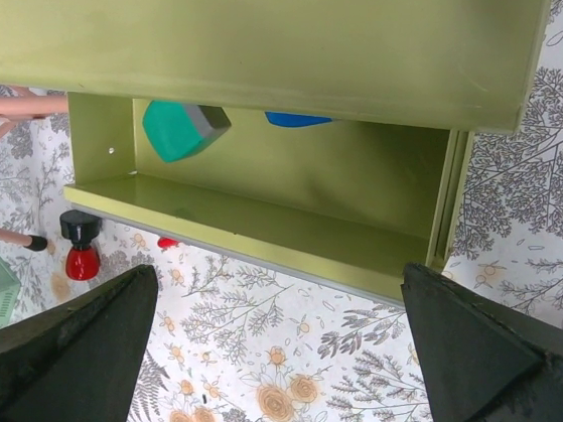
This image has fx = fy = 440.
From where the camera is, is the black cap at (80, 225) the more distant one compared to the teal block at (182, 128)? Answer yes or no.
Yes
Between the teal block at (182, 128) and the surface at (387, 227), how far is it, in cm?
Approx. 14.0 centimeters
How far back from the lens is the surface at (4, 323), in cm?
Approx. 64.4 centimeters
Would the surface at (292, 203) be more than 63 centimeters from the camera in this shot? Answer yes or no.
No
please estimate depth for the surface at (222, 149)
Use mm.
Approx. 291 millimeters
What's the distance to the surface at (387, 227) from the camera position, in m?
Approx. 0.248 meters
